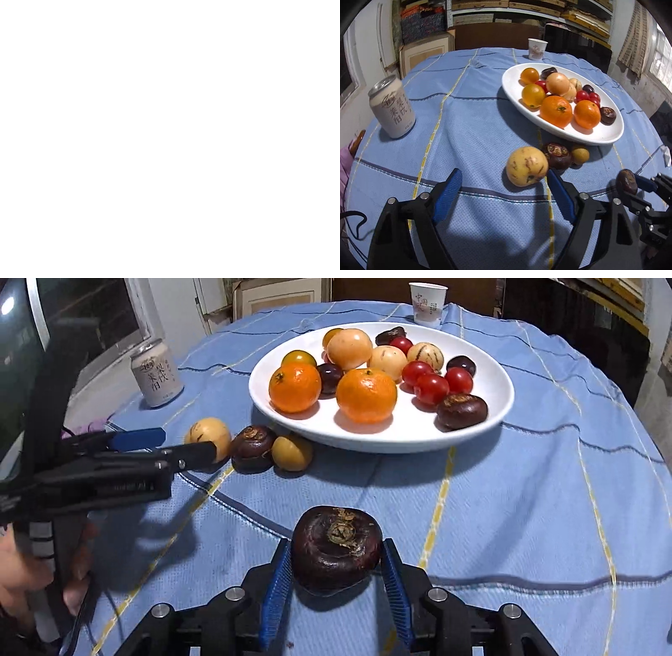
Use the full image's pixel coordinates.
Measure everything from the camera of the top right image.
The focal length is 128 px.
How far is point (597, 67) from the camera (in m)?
1.099
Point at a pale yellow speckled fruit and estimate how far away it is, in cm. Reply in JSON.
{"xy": [526, 166], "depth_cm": 10.8}
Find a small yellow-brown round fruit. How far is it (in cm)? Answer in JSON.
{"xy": [580, 154], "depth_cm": 13.4}
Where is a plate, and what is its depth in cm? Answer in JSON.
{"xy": [512, 82], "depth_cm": 22.1}
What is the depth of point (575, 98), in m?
0.228
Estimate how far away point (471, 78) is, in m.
0.278
